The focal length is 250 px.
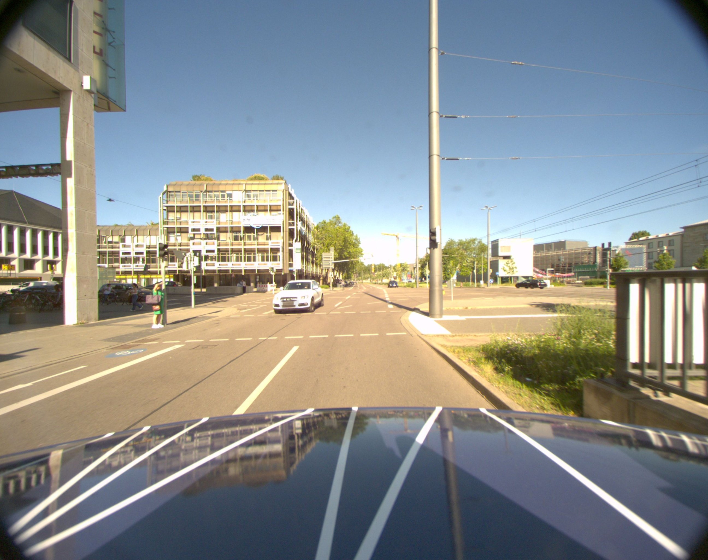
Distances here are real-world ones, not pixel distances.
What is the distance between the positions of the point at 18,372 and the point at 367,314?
33.0ft

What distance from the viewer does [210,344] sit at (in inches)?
280

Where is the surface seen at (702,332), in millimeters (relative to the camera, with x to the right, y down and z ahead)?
(2749, 396, 1968)

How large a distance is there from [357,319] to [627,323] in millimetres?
8317

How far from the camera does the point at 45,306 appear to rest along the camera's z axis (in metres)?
14.7

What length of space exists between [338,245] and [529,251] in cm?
5597

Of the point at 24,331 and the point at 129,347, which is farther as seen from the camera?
the point at 24,331

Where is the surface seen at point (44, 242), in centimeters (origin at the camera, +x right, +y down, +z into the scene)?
(-6407, -821, 5115)

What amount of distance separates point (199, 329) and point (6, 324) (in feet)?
30.3

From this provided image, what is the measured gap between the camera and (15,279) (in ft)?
139

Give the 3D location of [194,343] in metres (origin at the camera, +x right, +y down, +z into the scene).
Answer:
(-4.77, 1.78, 7.36)

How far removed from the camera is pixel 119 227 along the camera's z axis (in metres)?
50.9

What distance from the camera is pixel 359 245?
71570mm

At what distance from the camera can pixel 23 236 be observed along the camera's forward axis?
48.2m

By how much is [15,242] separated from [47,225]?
6.48m

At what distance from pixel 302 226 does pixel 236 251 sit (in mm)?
14053

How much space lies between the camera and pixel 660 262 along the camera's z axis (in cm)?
4320

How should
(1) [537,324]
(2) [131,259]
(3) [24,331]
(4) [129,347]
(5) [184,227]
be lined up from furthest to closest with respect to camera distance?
(2) [131,259], (5) [184,227], (3) [24,331], (1) [537,324], (4) [129,347]

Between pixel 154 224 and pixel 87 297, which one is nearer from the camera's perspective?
pixel 87 297

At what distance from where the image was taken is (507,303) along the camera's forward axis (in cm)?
1295

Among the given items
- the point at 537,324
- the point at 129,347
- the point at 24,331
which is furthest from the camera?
the point at 24,331

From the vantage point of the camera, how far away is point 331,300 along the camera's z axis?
20681mm
